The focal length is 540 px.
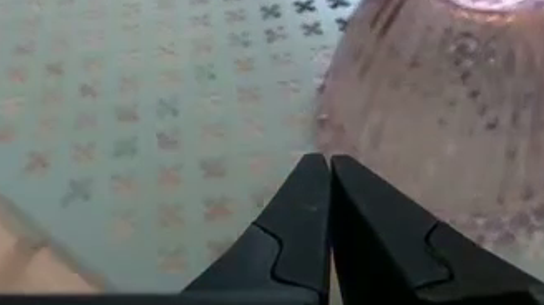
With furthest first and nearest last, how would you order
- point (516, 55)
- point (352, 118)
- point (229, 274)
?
point (352, 118) > point (516, 55) > point (229, 274)

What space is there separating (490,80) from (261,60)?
0.236 ft

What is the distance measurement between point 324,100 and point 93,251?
0.066 meters

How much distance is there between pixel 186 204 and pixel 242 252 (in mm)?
65

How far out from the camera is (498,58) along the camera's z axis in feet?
0.334

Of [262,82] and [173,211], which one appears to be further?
[262,82]

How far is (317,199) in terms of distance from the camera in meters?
0.084

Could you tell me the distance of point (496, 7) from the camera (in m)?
0.098

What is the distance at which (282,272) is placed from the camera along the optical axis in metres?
0.064

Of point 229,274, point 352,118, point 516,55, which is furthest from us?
point 352,118

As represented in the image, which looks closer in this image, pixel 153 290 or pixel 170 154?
pixel 153 290

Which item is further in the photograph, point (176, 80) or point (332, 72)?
point (176, 80)

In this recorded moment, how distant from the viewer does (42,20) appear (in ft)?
0.579

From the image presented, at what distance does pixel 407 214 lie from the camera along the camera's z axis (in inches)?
3.10

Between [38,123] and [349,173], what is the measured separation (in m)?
0.096

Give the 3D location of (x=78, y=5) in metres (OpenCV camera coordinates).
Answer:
(-0.065, -0.050, 0.180)

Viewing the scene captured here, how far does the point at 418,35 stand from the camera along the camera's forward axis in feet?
0.343

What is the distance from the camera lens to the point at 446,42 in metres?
0.103

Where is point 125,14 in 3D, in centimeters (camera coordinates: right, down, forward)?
(-4.8, -4.6, 17.5)

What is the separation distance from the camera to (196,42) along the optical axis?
0.165 metres

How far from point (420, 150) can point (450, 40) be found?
0.079ft

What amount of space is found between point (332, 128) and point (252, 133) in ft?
0.072

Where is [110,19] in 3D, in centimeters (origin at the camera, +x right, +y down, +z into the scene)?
(-5.3, -4.4, 17.5)
